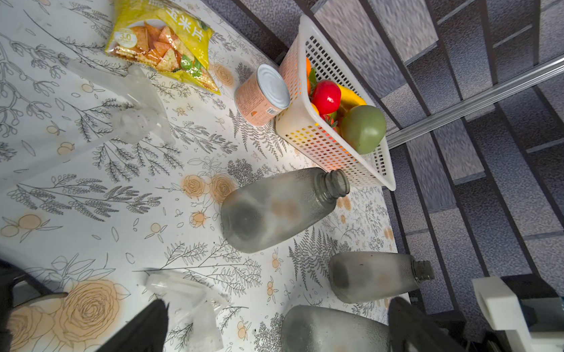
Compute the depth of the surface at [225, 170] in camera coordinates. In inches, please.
Its depth is about 12.6 in.

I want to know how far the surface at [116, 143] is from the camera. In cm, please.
I'd estimate 22.8 cm.

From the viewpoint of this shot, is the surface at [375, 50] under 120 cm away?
Yes

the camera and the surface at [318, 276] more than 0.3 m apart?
Yes

